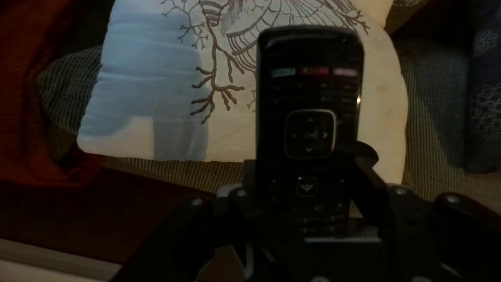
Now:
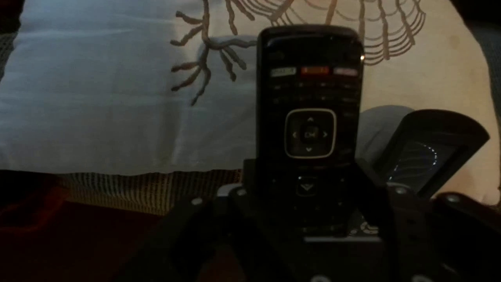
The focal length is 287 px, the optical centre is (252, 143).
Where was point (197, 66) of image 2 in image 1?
[206, 101]
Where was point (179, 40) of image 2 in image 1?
[197, 84]
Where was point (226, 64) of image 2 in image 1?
[224, 100]
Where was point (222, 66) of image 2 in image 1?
[222, 101]
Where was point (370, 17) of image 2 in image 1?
hidden
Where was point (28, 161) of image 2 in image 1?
[103, 150]
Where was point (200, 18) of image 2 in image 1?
[210, 71]
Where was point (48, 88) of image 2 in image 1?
[118, 109]
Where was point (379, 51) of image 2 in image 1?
hidden
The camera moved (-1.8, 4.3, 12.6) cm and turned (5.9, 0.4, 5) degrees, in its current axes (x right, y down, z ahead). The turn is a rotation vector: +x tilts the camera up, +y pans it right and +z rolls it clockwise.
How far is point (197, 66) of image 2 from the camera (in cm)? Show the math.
Match in image 1: (206, 101)
Lens distortion: small
Corrected for the turn = (206, 101) rotated by (-5.9, -0.4, -5) degrees = (202, 135)
Shift in y = 135 - 66 = 69 px
Pixels from centre = 135 - 143 = -8 px
Depth = (focal length * move down - pixels from centre * move ahead) / shift = (287 * 4.3 - (-8) * 12.6) / 69 = (1234.1 - (-100.8)) / 69 = 1334.9 / 69 = 19.3 cm
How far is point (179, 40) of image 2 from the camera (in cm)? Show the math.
Match in image 1: (197, 84)
Lens distortion: small
Corrected for the turn = (197, 84) rotated by (-5.9, -0.4, -5) degrees = (192, 119)
Shift in y = 119 - 40 = 79 px
Pixels from centre = 119 - 143 = -24 px
Depth = (focal length * move down - pixels from centre * move ahead) / shift = (287 * 4.3 - (-24) * 12.6) / 79 = (1234.1 - (-302.4)) / 79 = 1536.5 / 79 = 19.4 cm
